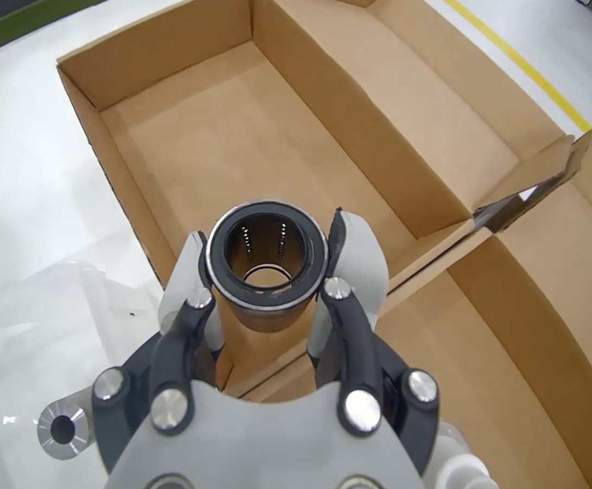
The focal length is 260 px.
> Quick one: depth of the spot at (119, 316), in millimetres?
142
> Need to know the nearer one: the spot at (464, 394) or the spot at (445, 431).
spot at (445, 431)
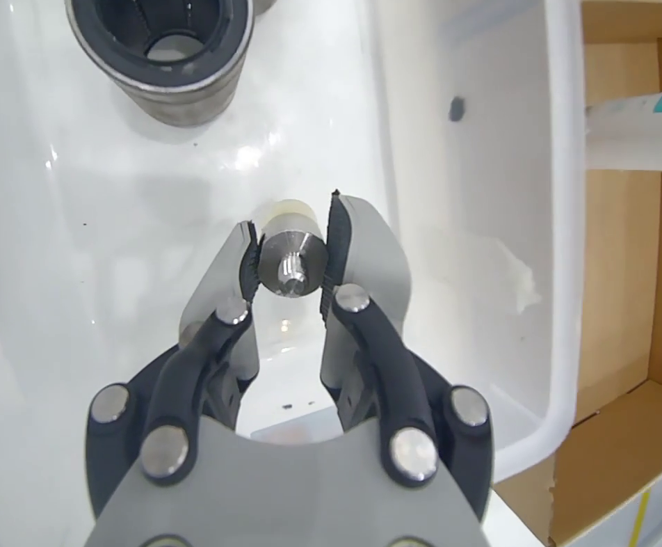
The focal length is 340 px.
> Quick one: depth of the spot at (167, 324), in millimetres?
173
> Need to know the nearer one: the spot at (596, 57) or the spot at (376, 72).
spot at (376, 72)
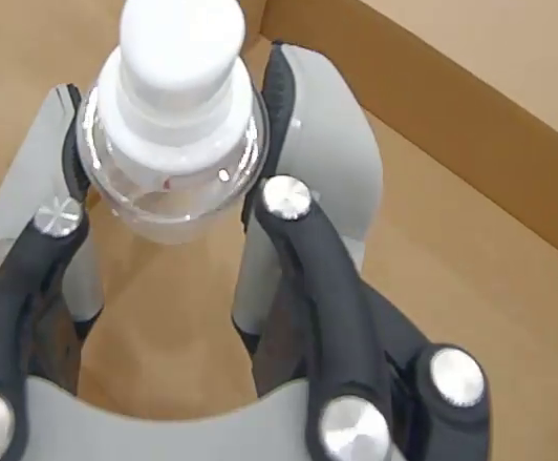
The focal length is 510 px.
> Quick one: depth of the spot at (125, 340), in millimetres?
247
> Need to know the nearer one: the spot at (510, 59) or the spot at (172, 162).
spot at (172, 162)
